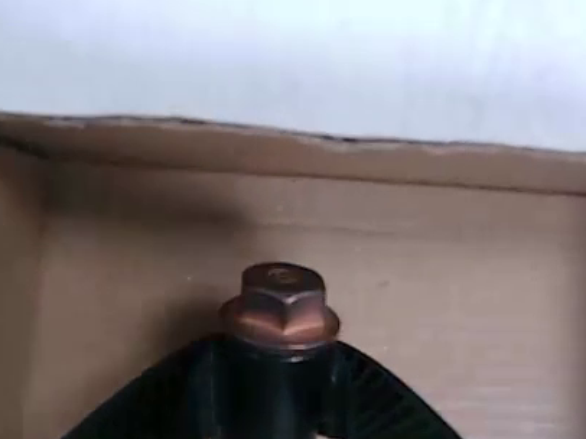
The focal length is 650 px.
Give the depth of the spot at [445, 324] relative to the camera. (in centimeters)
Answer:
The range from the camera to the spot at [445, 324] is 13.9 centimeters.
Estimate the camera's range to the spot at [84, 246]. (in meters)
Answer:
Measured from the camera, the spot at [84, 246] is 0.132 meters away.
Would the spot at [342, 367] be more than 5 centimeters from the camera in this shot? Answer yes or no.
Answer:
yes
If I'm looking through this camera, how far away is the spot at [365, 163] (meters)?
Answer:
The distance from the camera to the spot at [365, 163] is 0.111 meters.
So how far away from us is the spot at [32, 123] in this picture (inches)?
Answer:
The depth of the spot at [32, 123] is 3.5 inches.
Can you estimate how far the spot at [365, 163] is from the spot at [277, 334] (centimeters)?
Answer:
The segment joining the spot at [277, 334] and the spot at [365, 163] has a length of 3.3 centimeters.
